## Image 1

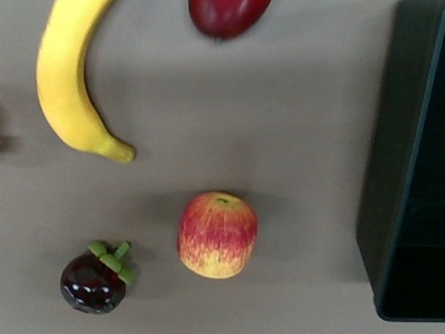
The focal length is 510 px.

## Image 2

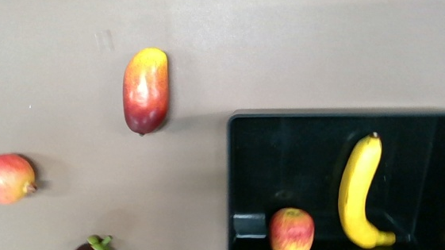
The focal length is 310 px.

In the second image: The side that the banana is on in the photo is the right.
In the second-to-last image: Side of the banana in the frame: left.
